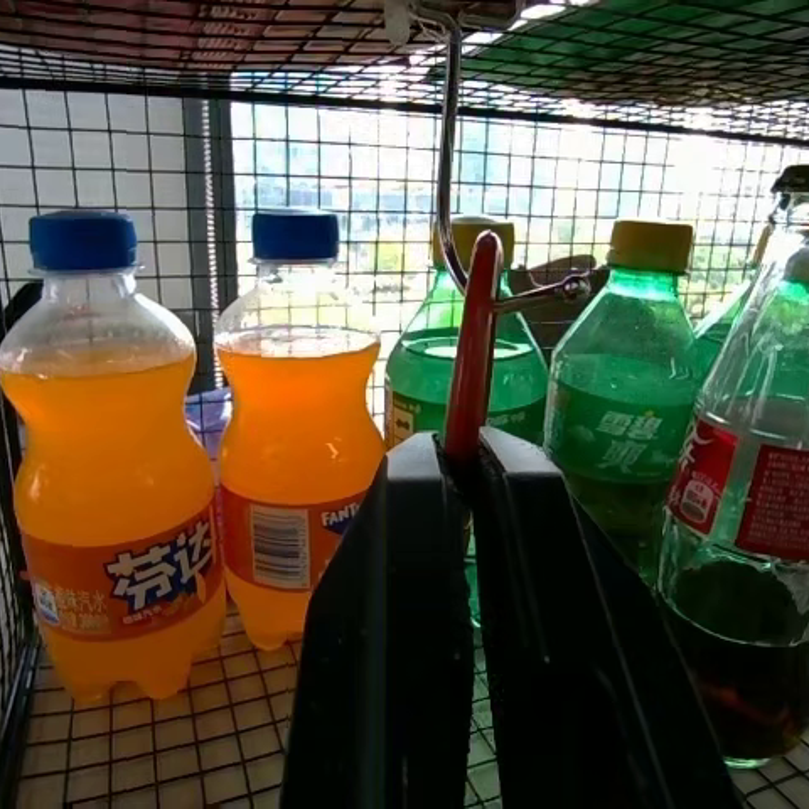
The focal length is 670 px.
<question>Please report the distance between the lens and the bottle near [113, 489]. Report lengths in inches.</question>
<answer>8.1 inches</answer>
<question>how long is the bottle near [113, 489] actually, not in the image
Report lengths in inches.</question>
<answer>6.0 inches</answer>
